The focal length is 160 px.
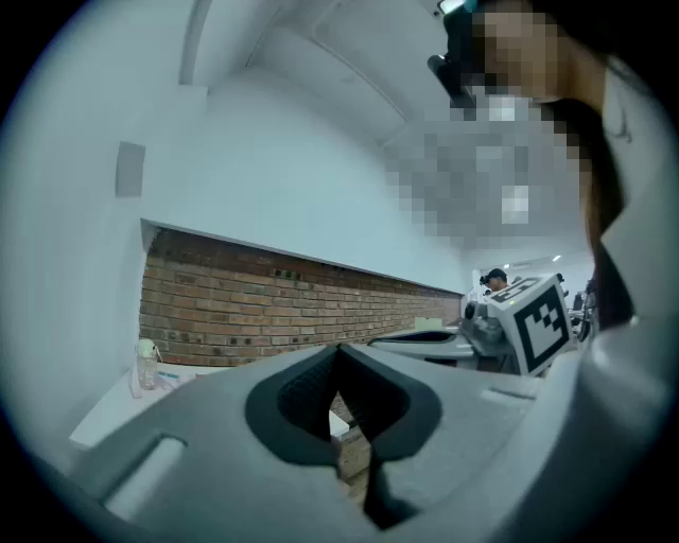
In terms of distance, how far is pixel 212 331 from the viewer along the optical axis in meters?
0.68

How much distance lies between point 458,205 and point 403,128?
2.35 metres

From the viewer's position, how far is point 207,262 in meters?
0.71

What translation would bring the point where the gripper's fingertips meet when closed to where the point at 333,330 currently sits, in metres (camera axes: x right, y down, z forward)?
(-0.054, 0.405, 1.053)

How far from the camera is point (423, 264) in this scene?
2.05 meters

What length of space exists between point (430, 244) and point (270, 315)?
8.055 feet

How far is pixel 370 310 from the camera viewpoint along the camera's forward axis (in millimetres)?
1450

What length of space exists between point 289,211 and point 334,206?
37.7 centimetres

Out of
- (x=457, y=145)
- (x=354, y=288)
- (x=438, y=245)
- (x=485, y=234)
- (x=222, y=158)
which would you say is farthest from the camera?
(x=485, y=234)

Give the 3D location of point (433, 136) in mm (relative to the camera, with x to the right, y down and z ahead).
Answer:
(1369, -1958, 1739)

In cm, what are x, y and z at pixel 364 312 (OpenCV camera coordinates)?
(22.0, 38.2, 139.7)

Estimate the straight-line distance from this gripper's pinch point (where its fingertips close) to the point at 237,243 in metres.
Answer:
0.85

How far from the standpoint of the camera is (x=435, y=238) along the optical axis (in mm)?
2598

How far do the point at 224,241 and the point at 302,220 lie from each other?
47.6cm

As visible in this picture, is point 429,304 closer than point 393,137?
No

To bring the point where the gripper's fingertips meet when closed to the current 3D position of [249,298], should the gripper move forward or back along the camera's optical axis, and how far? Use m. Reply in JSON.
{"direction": "forward", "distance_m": 0.725}

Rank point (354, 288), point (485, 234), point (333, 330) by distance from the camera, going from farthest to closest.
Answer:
point (485, 234), point (354, 288), point (333, 330)

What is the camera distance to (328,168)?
1.15 meters

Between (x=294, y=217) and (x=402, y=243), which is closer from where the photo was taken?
(x=294, y=217)

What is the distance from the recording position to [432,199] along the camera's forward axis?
2.94m

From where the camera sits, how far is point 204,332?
0.65 m

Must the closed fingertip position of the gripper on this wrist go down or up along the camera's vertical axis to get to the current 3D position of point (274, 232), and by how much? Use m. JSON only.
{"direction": "up", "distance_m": 0.256}

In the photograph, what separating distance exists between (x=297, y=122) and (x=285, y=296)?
1367 mm

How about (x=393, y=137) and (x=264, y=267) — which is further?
(x=393, y=137)

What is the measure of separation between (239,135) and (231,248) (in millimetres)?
713

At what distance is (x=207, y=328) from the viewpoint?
0.67 m

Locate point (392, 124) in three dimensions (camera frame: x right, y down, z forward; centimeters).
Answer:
(67.7, -188.7, 160.1)
